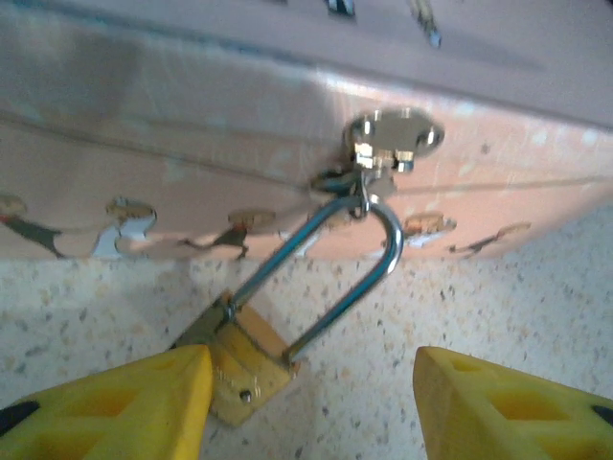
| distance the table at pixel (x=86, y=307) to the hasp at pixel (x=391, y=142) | 10 cm |
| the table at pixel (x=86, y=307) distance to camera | 11 cm |
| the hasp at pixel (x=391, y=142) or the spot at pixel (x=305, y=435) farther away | the spot at pixel (x=305, y=435) |
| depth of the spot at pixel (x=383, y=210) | 9 cm |
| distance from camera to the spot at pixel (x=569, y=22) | 12 cm |
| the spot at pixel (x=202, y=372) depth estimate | 9 cm |
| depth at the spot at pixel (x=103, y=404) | 7 cm |
